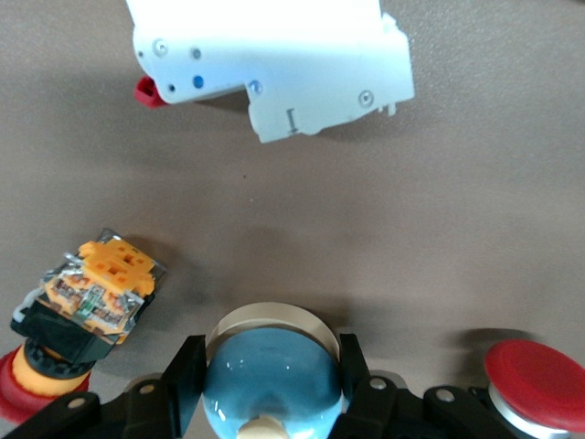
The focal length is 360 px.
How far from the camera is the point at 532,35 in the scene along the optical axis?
115 mm

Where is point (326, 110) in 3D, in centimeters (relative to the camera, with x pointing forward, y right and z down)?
(9.3, 0.8, -2.9)

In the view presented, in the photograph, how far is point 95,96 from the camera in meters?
0.13

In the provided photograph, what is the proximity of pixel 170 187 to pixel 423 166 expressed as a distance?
3.86 inches

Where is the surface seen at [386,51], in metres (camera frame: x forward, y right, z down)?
(0.087, 0.023, -0.042)

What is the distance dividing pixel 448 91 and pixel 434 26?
0.02m

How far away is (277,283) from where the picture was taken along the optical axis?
0.15 metres

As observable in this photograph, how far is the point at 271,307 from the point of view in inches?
6.04

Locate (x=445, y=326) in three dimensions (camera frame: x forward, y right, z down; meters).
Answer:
(0.156, 0.067, 0.047)

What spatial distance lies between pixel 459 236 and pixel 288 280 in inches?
2.84

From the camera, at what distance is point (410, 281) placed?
14.9 cm

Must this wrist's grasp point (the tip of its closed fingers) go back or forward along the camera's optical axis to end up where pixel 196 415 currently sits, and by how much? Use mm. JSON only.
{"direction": "forward", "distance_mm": 22}

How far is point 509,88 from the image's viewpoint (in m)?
0.12

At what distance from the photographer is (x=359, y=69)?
8.9 centimetres

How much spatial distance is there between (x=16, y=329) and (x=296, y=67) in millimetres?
138

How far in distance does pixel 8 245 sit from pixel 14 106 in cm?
6.1

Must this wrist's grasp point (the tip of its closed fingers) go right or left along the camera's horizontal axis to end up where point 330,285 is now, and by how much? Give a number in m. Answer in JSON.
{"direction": "right", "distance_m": 0.026}

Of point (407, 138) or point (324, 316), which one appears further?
point (324, 316)

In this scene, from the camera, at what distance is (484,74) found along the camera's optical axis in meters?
0.12

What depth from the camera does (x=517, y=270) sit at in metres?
0.14

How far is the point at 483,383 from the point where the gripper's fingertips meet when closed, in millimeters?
102

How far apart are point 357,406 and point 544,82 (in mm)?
122

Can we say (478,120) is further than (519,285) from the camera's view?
No

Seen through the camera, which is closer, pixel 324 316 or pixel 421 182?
pixel 421 182

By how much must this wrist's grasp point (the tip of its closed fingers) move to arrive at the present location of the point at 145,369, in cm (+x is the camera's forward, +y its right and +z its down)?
(1.1, -6.3, 1.5)
